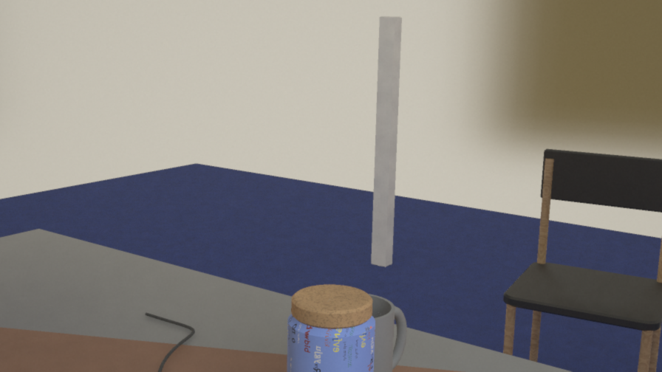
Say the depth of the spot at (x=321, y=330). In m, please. 0.596 meters
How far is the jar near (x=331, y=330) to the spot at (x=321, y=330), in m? 0.007 meters
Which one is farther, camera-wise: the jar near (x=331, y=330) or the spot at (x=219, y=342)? the spot at (x=219, y=342)
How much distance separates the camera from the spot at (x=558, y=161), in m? 2.531 meters
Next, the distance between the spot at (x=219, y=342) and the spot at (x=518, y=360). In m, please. 0.329 meters
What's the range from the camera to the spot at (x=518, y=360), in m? 0.828 meters
